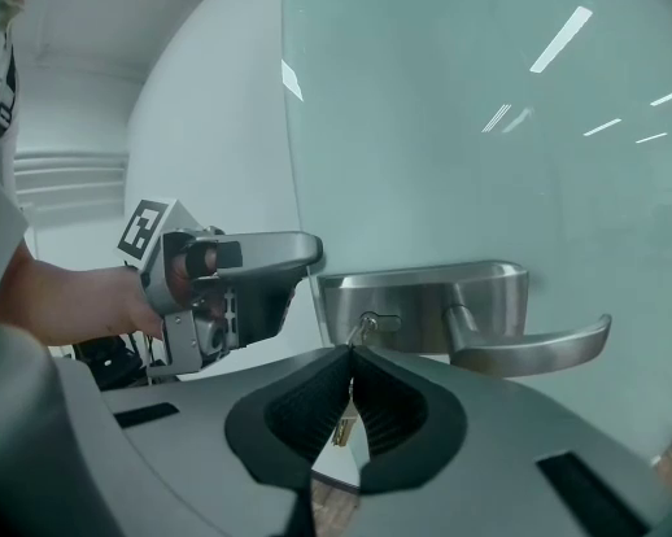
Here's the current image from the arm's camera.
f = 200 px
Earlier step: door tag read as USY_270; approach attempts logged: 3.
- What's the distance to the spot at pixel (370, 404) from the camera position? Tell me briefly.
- Looks like 9.2 cm.
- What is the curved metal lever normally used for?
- Opening and closing the door
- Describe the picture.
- A gripper's dark jaws hold a key at the lock of a glass door with a metal handle, while a hand at the left holds another gripper-like device with a black-and-white marker.
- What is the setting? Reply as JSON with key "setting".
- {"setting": "indoors, at a glass door"}
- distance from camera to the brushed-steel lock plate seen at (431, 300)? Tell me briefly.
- That's 14.4 cm.
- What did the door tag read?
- USY_270
